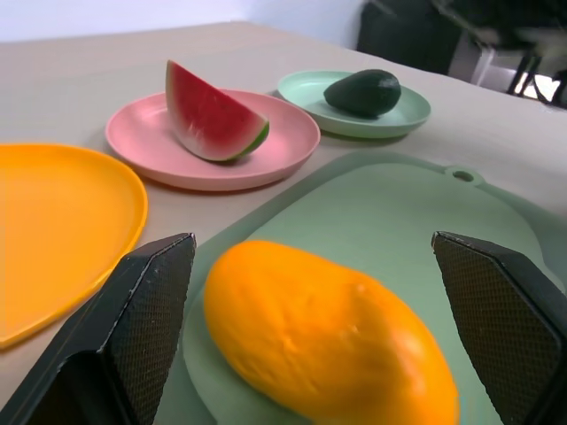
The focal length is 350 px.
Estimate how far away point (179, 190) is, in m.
0.270
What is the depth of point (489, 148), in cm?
39.1
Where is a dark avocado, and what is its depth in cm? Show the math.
Position in the image: (363, 90)
Endpoints: (337, 109), (397, 79)
Span in the image = √((397 − 337)² + (109 − 79)²) = 67 px
Physical span ≈ 7.6 cm
Depth = focal length × physical span / span in the image = 350 × 7.6 / 67 = 39.7 cm
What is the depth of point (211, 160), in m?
0.308
